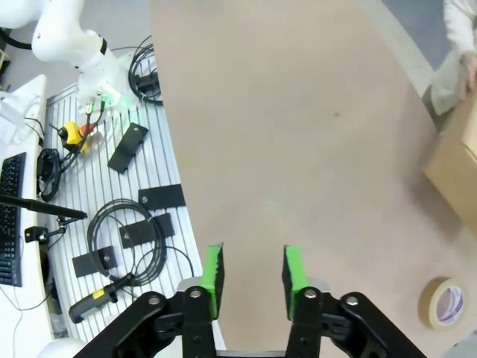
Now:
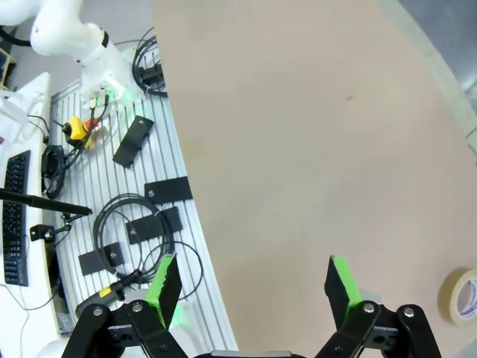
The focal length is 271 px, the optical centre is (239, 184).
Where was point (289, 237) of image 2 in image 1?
[276, 245]
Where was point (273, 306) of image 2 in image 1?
[261, 310]
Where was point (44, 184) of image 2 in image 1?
[39, 187]
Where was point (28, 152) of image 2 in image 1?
[24, 154]
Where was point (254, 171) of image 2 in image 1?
[245, 183]
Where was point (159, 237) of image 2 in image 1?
[152, 242]
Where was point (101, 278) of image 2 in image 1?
[95, 280]
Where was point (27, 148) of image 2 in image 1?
[22, 150]
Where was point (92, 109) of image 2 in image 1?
[88, 114]
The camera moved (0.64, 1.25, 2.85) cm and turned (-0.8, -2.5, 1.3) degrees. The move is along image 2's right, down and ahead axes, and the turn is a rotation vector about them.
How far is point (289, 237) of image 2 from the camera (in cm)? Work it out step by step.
Same point in image 1: (276, 245)
Lens distortion: small
Without the rotation = (276, 245) rotated by (0.8, 2.5, -1.3) degrees = (289, 240)
Shift in y = 240 − 237 = 3 px, too small to triangulate
Depth by eye ≈ 46.4 cm
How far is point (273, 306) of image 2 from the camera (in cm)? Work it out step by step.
Same point in image 1: (261, 310)
Lens distortion: too large to triangulate
Depth by eye ≈ 44.1 cm
